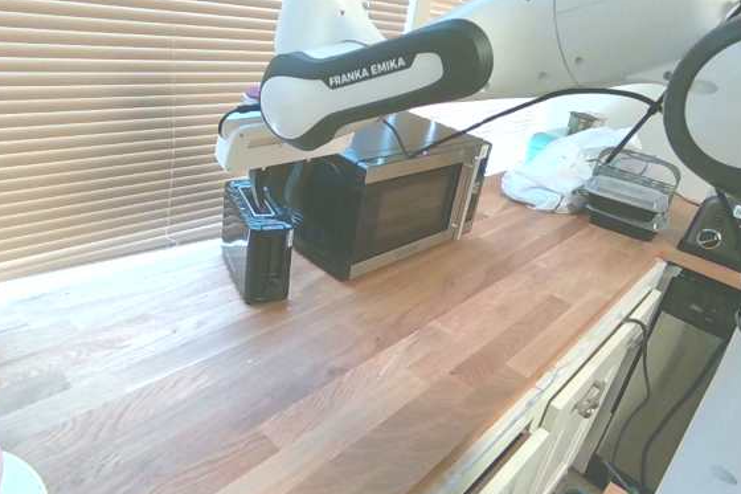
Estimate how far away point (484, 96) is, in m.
0.441
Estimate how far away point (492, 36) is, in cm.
41.1
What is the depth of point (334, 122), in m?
0.503
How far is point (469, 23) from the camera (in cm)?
41.3
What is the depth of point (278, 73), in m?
0.514
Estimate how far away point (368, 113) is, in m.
0.479
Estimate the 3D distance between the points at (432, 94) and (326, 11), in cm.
20.4
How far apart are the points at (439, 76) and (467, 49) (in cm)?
3.0
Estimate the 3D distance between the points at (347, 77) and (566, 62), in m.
0.183
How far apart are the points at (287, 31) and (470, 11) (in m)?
0.250
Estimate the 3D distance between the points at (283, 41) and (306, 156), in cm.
19.1
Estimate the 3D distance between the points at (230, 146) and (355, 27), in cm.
21.6
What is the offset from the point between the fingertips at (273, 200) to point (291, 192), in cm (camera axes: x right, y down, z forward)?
2.8, -1.3, 0.5
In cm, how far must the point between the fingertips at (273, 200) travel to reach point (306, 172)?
7.2
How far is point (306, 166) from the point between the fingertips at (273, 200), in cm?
8.2
